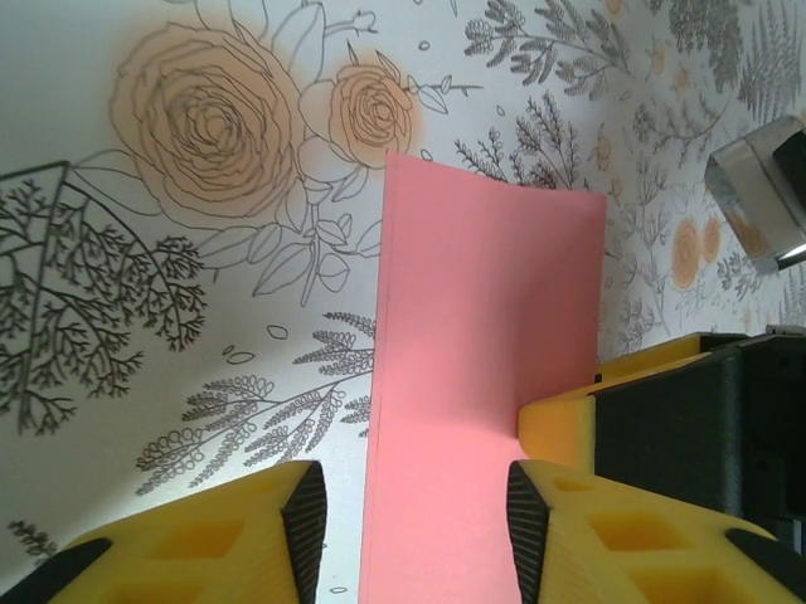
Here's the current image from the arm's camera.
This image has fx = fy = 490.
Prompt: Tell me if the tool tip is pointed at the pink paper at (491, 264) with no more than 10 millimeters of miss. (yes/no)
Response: No

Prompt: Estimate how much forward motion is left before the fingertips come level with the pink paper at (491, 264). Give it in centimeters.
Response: Close to 8.2 centimeters.

